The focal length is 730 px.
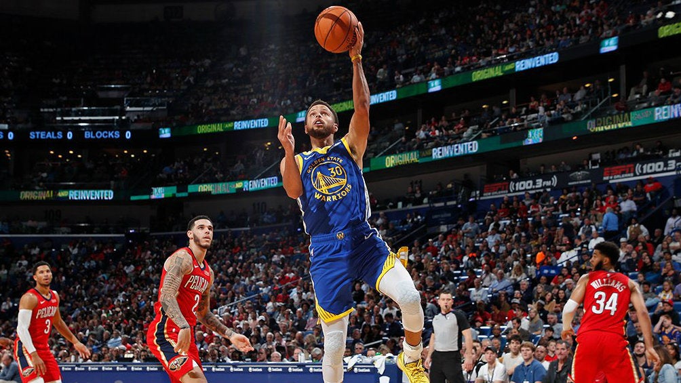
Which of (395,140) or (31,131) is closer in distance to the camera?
(395,140)

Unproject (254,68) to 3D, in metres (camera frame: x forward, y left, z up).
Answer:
(41.09, 4.84, 6.87)

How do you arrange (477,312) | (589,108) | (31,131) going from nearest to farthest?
(477,312), (589,108), (31,131)

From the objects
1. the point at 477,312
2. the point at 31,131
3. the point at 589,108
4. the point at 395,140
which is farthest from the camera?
the point at 31,131

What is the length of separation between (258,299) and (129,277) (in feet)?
35.0

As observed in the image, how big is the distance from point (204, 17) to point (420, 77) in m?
20.9

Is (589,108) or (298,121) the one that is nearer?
(589,108)

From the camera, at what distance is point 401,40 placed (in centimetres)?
3650

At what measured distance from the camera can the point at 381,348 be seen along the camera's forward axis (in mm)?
15516

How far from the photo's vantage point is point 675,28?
23.3 metres

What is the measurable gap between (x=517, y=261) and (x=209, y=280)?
43.0 ft

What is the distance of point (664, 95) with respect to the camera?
23078mm

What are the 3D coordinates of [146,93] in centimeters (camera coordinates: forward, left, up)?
(4219, 1112, 565)

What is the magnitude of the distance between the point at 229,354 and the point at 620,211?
11.1m

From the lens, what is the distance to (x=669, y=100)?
22.6 metres

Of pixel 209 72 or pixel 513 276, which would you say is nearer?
pixel 513 276

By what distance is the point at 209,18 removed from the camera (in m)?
47.1

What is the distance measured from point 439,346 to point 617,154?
1695cm

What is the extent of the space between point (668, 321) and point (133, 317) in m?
20.0

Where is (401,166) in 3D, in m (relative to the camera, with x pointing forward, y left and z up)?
(31.08, -2.60, 1.06)

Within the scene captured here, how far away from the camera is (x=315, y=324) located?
67.5ft

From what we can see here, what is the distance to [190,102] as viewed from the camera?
132 ft

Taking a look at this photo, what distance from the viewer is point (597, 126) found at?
24344 millimetres
